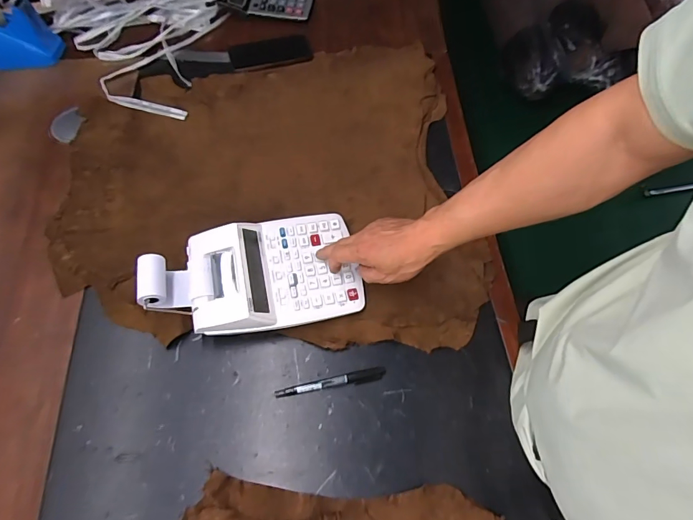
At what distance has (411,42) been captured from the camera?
878 millimetres

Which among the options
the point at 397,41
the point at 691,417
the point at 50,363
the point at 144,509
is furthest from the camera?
the point at 397,41

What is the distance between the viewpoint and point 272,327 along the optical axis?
21.50 inches

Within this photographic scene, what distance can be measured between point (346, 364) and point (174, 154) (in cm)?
46.2

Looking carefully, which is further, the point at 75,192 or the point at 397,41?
the point at 397,41

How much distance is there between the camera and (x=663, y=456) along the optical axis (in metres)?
0.232

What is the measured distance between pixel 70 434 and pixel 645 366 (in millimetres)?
598

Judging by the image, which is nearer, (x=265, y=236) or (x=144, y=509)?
(x=144, y=509)

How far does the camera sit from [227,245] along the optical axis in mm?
576

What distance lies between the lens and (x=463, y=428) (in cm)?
52.3

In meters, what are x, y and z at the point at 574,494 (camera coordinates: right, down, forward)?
(0.170, 0.175, 0.316)

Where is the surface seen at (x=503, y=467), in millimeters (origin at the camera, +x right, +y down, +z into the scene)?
(185, 245, 500)

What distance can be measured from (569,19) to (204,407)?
201.1 centimetres

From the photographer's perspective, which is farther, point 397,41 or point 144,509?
point 397,41

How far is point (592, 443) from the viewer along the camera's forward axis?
0.285 metres

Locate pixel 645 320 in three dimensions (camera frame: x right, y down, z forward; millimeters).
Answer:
(174, 35, 246)

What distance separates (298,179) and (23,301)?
1.416ft

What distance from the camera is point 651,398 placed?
0.790 feet

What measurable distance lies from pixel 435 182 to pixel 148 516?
1.947 ft

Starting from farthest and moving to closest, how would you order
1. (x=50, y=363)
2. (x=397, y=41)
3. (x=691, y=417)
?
(x=397, y=41) > (x=50, y=363) > (x=691, y=417)

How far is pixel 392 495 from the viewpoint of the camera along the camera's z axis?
48.3 cm

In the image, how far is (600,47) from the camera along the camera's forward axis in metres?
1.678

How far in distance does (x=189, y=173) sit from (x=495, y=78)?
5.289 feet
